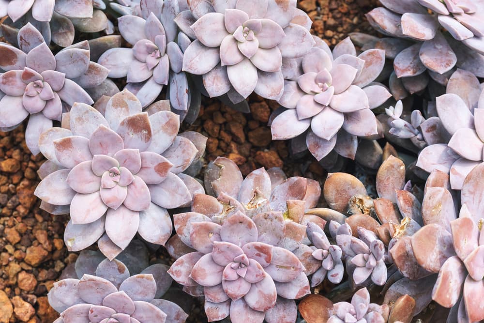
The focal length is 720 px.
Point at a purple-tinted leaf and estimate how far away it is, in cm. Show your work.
Pixel: (432, 247)
Opposite edges: (432, 223), (432, 272)
Apparent size = 272 − 223 = 49 px
Real size ≈ 3.0 cm
Distance = focal length × real size / apparent size = 720 × 3.0 / 49 = 44.1 cm
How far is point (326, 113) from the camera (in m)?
0.535
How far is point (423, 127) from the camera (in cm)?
52.6
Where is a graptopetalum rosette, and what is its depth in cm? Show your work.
Pixel: (115, 174)
Opposite edges: (54, 213), (178, 128)
Apparent size = √((178 − 54)² + (213 − 128)²) = 150 px
Real size ≈ 10.4 cm
Distance = focal length × real size / apparent size = 720 × 10.4 / 150 = 49.9 cm
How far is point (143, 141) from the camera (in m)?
0.501
